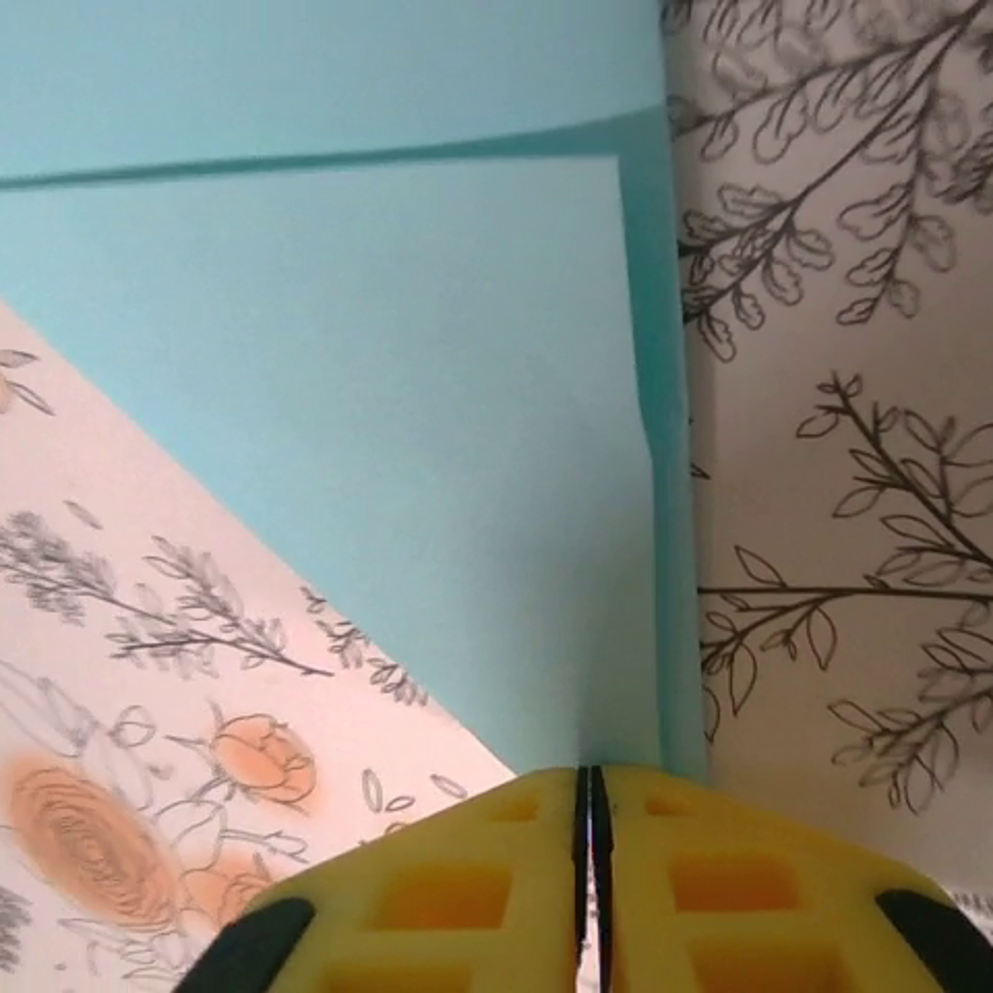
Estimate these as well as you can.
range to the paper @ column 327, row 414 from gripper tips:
2 in
